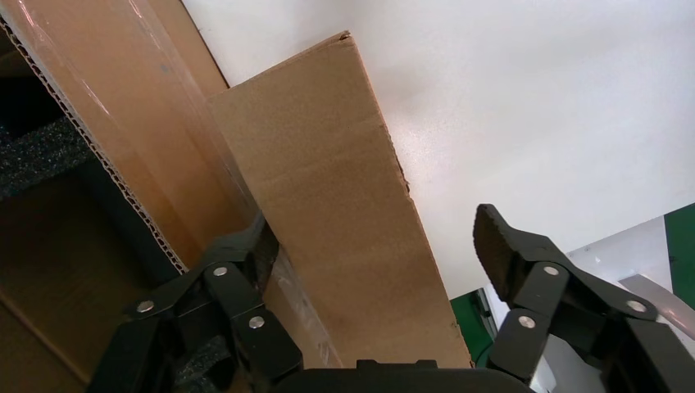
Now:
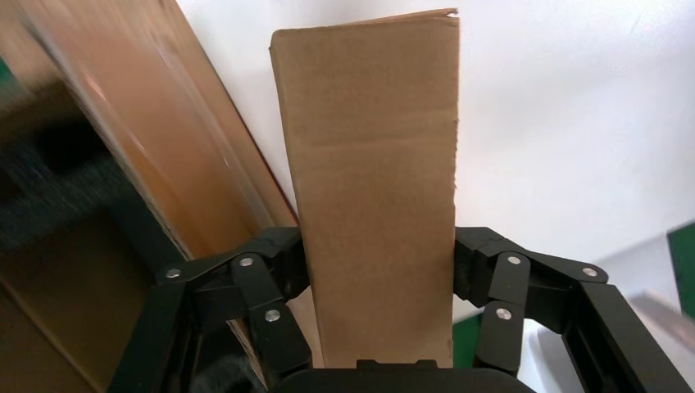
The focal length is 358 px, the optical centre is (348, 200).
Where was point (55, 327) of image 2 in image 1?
[13, 294]
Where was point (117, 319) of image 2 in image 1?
[88, 286]
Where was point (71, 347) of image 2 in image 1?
[34, 316]
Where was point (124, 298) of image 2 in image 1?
[95, 263]
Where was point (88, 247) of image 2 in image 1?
[49, 208]
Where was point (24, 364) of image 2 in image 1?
out of view
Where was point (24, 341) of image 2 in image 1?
out of view
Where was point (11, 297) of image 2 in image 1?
out of view
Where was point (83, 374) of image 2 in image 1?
[50, 344]
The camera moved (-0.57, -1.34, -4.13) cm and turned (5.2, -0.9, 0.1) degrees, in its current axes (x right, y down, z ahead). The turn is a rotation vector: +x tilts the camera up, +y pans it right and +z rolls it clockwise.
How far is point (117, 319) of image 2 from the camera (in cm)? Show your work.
Same point in image 1: (88, 286)
Lens distortion: small
Corrected for the turn = (88, 286) rotated by (-5.2, 0.9, -0.1) degrees = (90, 320)
Disparity in x = 90 − 117 = -27 px
Pixels from centre = 90 − 348 = -258 px
Depth = (focal length × move right − pixels from centre × move ahead) / disparity = (358 × (-0.57) − (-258) × (-4.13)) / (-27) = (-204.06 − 1065.54) / (-27) = -1269.6 / (-27) = 47.0 cm
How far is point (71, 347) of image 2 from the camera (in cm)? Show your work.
Same point in image 1: (34, 316)
Lens distortion: small
Corrected for the turn = (34, 316) rotated by (-5.2, 0.9, -0.1) degrees = (34, 352)
Disparity in x = 34 − 71 = -37 px
Pixels from centre = 34 − 348 = -314 px
Depth = (focal length × move right − pixels from centre × move ahead) / disparity = (358 × (-0.57) − (-314) × (-4.13)) / (-37) = (-204.06 − 1296.82) / (-37) = -1500.88 / (-37) = 40.6 cm
